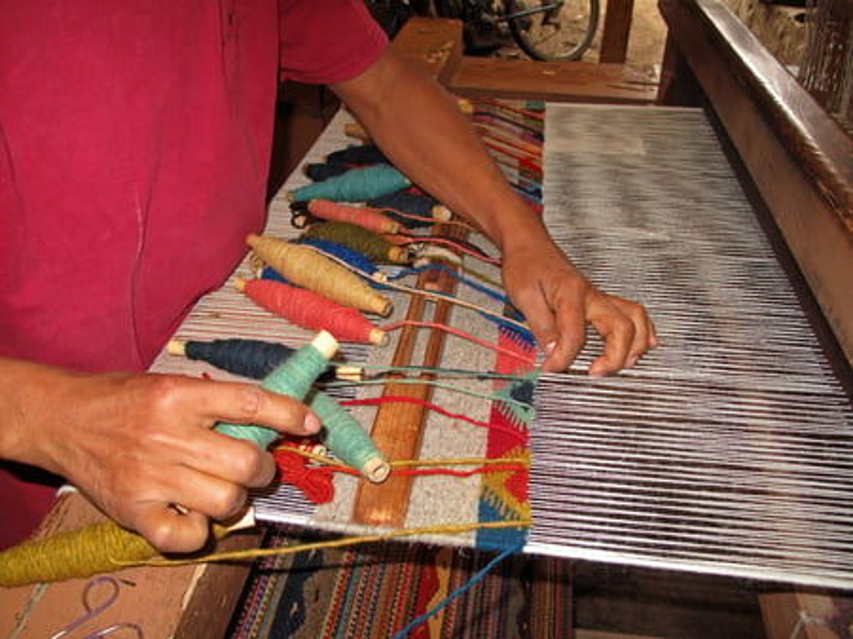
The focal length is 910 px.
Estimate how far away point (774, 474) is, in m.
1.00
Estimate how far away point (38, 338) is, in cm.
109.0
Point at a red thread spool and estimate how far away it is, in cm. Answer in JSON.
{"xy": [311, 310], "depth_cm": 115.9}
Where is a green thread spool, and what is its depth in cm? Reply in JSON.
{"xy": [289, 385], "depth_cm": 91.4}
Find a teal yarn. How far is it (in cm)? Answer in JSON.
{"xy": [355, 184], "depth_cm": 146.1}
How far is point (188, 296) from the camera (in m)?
1.25
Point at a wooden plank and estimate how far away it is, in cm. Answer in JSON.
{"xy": [406, 418], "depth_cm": 105.0}
